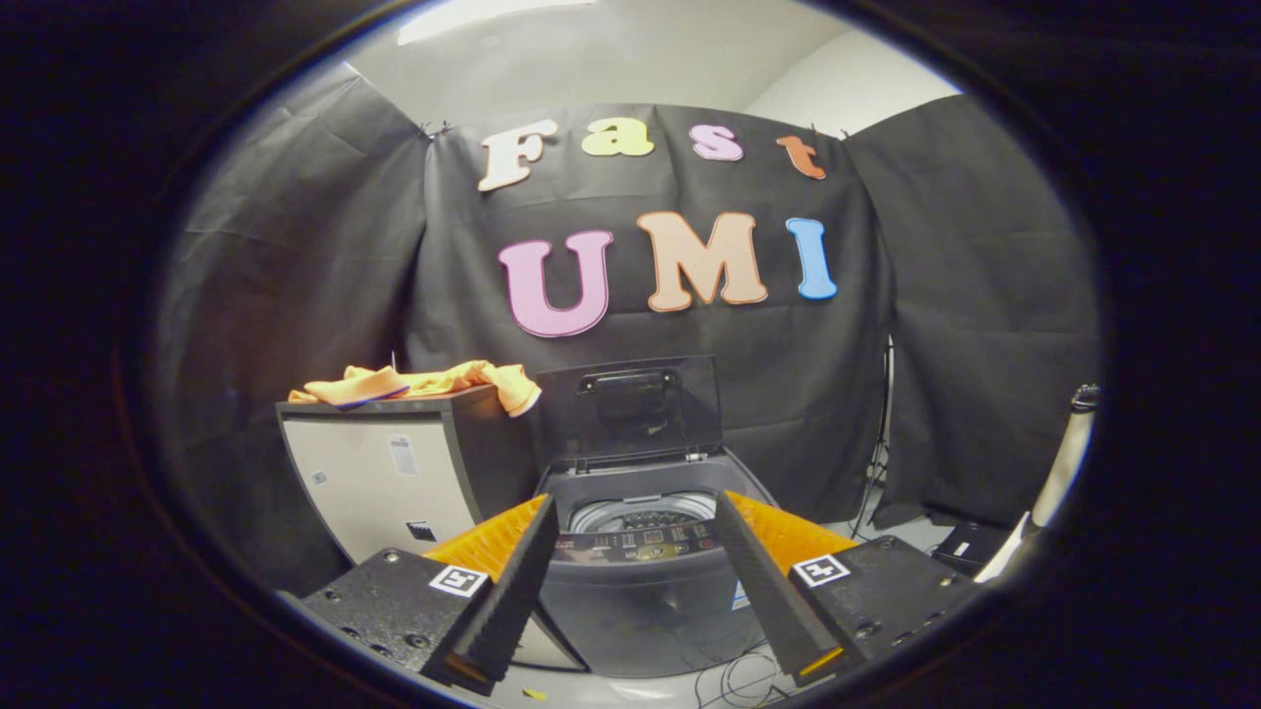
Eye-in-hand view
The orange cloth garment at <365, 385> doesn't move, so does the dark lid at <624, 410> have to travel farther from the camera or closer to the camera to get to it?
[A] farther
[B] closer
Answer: B
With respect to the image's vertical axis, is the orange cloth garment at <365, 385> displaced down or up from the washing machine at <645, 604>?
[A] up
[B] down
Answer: A
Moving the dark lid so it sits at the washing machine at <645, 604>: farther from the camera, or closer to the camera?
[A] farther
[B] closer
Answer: B
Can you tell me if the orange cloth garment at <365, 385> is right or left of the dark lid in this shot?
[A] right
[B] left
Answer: B
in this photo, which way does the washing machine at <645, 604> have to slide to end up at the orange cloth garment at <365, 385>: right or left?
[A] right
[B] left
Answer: B
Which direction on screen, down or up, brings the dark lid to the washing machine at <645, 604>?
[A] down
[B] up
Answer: A
